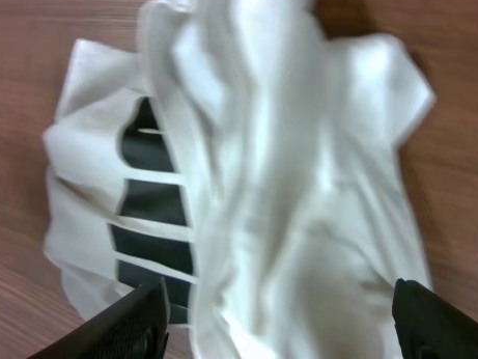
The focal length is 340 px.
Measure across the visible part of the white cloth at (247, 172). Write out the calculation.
True span ≈ 20.8 cm
Endpoints: (48, 172), (398, 172)
Span in pixels = 398 − 48 = 350 px
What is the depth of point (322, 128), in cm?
16.5
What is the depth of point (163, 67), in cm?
18.1
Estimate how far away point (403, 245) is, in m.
0.169
